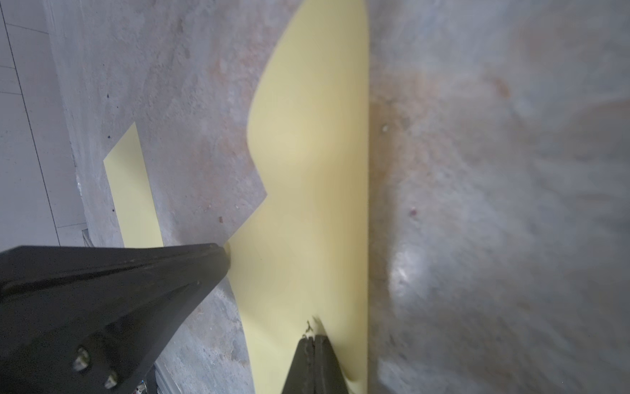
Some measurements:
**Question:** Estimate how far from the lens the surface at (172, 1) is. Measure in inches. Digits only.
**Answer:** 5.2

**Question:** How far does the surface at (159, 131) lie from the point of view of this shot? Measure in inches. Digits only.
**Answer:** 6.7

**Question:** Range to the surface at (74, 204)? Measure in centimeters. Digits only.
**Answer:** 51.6

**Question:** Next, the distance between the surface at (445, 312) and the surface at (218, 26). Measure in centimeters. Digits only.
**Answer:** 13.5

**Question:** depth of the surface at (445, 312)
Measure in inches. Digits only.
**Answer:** 2.5

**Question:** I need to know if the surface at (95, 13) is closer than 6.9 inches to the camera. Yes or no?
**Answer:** No

